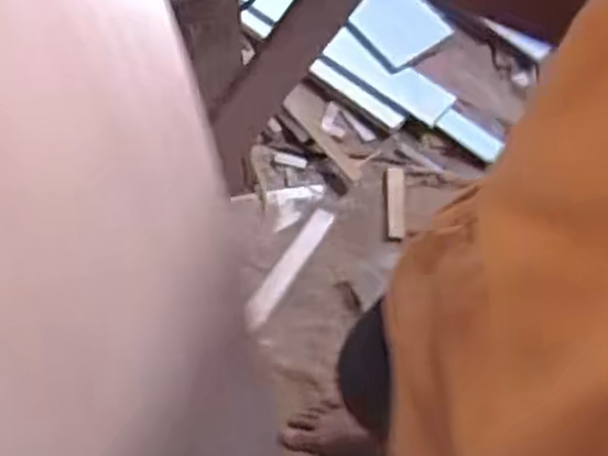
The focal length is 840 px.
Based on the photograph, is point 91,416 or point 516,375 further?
point 91,416

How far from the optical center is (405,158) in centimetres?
165.4

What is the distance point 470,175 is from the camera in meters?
1.627

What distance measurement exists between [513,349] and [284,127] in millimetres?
1277

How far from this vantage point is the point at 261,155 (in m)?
1.626

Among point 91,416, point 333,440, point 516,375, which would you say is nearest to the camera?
point 516,375

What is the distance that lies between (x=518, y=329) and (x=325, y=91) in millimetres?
1317

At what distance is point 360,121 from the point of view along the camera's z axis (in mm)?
1658

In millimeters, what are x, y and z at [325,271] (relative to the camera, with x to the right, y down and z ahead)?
(39, 79, 1526)

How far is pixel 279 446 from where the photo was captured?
1.382m

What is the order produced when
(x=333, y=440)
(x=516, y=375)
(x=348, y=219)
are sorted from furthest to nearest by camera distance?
1. (x=348, y=219)
2. (x=333, y=440)
3. (x=516, y=375)

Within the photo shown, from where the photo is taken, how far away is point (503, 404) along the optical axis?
394mm

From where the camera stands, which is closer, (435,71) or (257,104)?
(257,104)

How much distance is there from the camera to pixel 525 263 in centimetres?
37.4

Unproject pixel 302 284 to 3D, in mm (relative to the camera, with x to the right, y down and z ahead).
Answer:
(-3, 102, 1514)

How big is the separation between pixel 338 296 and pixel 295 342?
0.114 metres

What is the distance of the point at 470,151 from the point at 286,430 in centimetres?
66.0

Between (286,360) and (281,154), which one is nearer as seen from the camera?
(286,360)

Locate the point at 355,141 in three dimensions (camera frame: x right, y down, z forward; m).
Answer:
(0.099, -0.167, 1.649)

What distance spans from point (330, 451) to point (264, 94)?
1.999ft

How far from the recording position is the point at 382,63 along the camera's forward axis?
1.673m

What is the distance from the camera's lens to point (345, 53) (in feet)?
5.430

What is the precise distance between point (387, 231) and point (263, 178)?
10.12 inches
